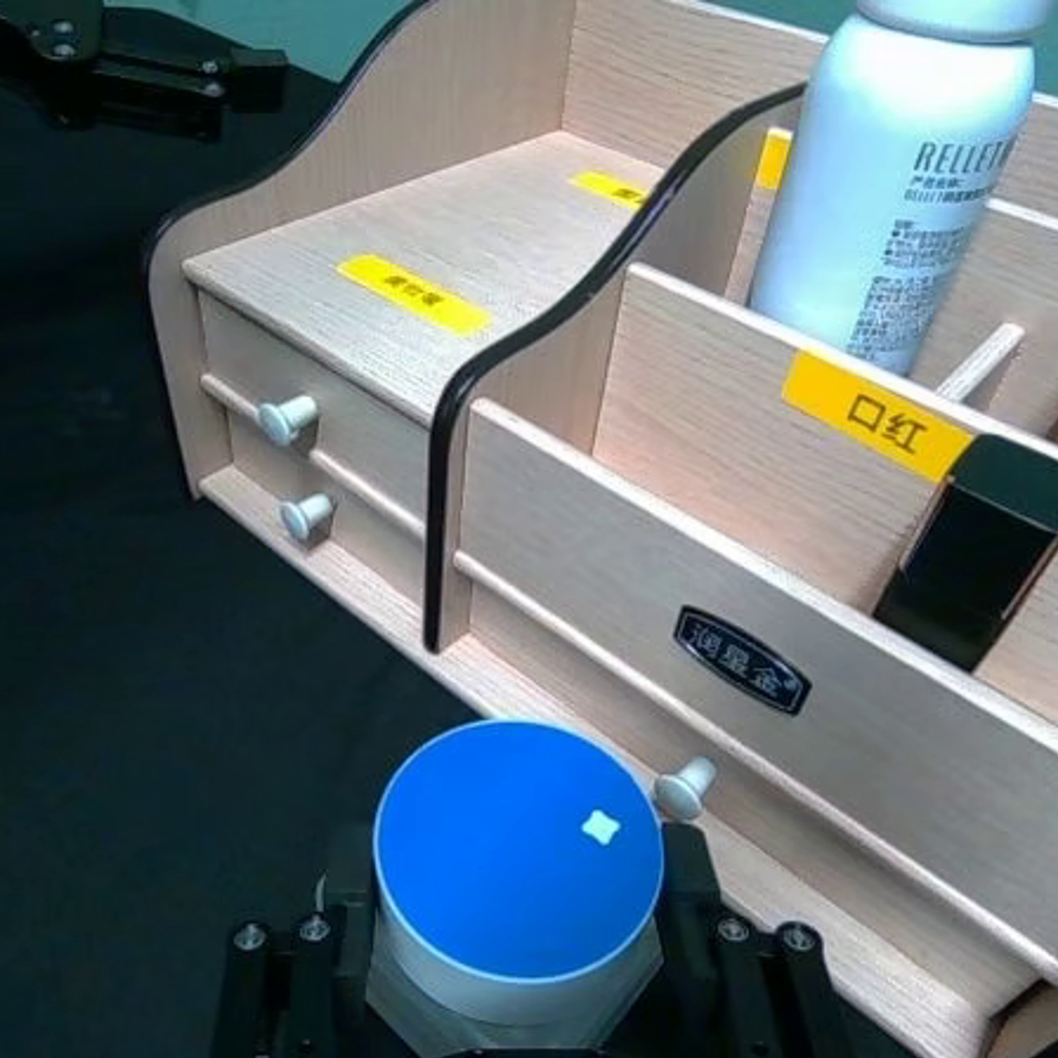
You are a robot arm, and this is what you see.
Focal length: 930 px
The width of the round blue-lidded jar is 4.6 centimeters.
